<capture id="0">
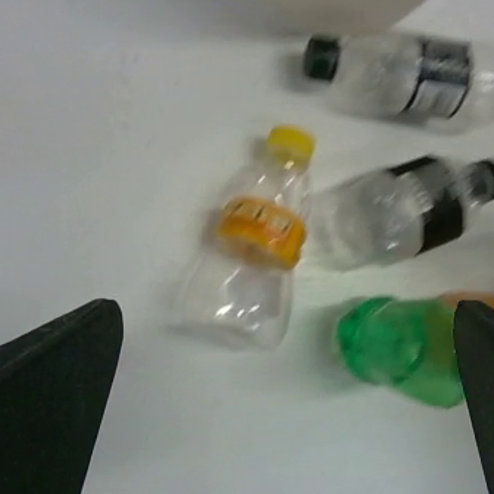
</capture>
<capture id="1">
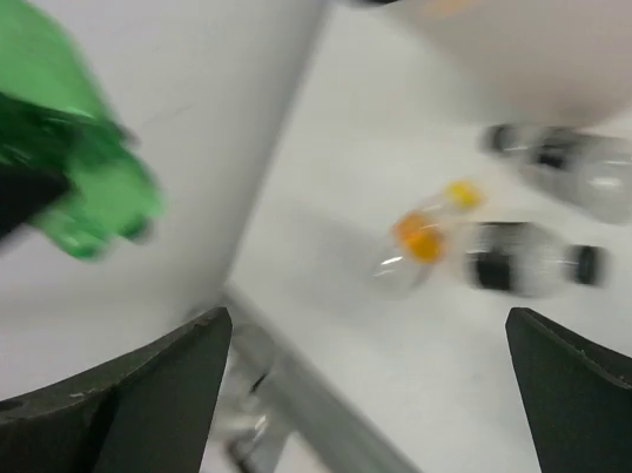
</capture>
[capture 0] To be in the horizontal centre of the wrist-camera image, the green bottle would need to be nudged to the left.
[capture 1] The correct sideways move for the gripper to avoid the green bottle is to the right.
